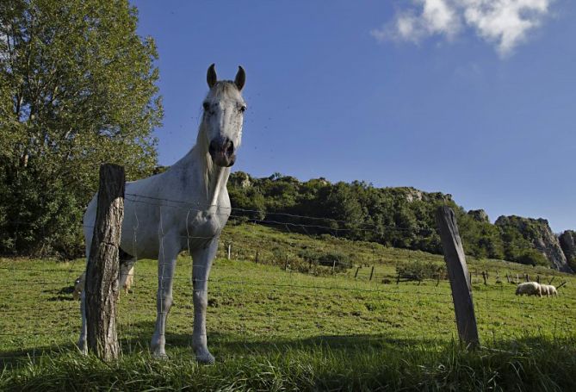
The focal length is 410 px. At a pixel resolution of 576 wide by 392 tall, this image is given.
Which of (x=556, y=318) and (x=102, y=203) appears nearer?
(x=102, y=203)

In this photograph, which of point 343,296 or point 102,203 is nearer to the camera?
point 102,203

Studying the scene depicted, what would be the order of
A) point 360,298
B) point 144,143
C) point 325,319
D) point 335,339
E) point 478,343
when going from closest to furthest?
point 478,343 → point 335,339 → point 325,319 → point 360,298 → point 144,143

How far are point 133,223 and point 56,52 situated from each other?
18312 mm

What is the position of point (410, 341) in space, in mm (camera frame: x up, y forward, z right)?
(-2813, 7938, 2364)

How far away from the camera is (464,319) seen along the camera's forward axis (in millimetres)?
4535

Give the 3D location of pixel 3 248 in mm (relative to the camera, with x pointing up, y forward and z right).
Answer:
(-2449, 19141, -13288)

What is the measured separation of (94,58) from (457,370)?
71.4 ft

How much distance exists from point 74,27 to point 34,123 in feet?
16.8

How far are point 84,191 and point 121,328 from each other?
15.9 m

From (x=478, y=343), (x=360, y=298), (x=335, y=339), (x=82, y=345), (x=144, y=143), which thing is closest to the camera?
(x=478, y=343)

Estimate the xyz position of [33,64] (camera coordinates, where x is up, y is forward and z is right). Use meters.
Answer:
(6.51, 20.30, -12.60)

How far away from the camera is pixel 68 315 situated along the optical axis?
9.14 meters

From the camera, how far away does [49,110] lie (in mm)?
20906

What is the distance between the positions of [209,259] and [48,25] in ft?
67.2

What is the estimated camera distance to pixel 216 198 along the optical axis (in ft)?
16.0

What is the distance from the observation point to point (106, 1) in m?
21.2

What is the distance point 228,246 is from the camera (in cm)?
2906

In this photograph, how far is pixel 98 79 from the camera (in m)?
20.4

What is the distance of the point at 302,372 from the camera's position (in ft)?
11.2

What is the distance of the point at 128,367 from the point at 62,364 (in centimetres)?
56

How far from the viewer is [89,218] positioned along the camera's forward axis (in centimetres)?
611

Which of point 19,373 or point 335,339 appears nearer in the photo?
point 19,373
